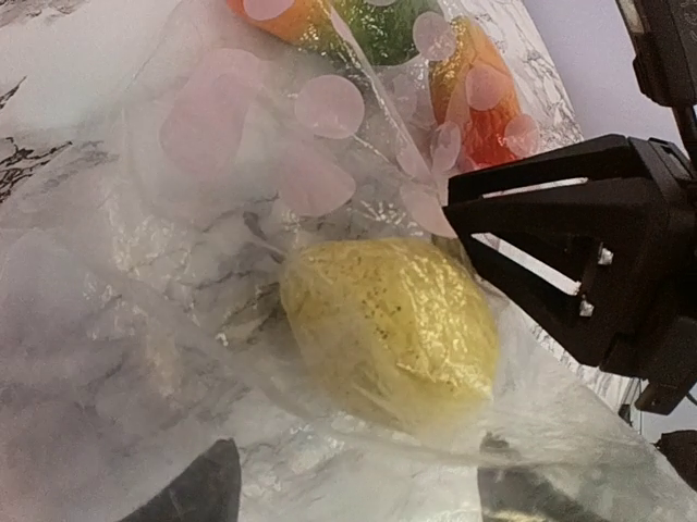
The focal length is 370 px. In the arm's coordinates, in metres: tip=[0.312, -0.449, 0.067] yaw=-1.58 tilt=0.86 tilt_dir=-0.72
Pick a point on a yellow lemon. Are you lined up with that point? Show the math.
Yellow lemon: pixel (388, 332)
Spot straight below the gripper: (276, 422)
Gap right in the picture ≈ 0.013 m
Gap up in the picture ≈ 0.036 m
Picture right, in the arm's axes = (cos(yaw), sin(yaw)) = (cos(-1.58), sin(-1.58)) = (-0.009, -1.000)
Picture up, in the arm's axes = (-sin(yaw), cos(yaw)) = (1.000, -0.009)
Move = gap right × picture right + gap up × picture up = 0.013 × (-0.009, -1.000) + 0.036 × (1.000, -0.009) = (0.036, -0.013) m
Goal = tip + move = (0.312, -0.449) + (0.036, -0.013) = (0.348, -0.462) m
Length of the move = √(0.036² + (-0.013)²) = 0.038 m
Lined up (within 0.02 m)? 0.038 ≥ 0.02, so no
